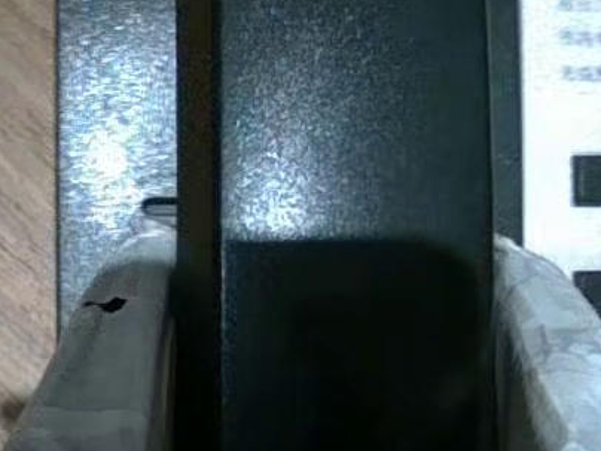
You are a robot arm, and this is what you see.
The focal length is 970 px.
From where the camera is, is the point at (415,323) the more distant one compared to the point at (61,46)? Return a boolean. false
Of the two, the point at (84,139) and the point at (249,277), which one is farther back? point at (84,139)
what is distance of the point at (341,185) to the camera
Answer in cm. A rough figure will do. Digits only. 12
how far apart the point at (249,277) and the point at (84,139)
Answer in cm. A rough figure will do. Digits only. 7
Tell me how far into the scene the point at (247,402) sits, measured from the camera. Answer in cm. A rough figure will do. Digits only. 11
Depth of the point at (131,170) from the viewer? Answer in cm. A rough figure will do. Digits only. 18
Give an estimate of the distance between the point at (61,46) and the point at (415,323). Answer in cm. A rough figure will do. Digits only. 9
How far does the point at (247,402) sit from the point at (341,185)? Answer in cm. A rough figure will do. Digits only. 3
